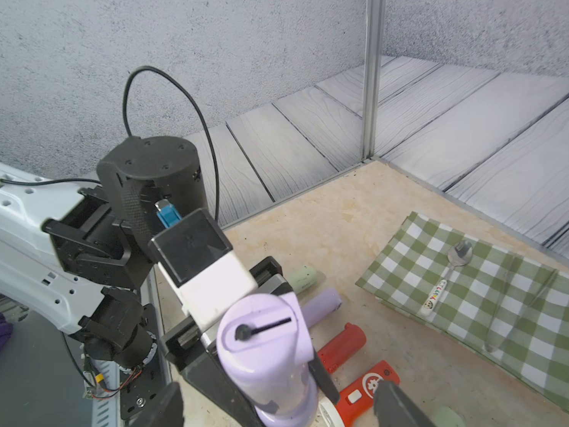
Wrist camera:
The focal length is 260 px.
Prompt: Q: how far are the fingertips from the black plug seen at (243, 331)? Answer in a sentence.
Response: The distance separating the black plug seen at (243, 331) from the fingertips is 2.4 centimetres.

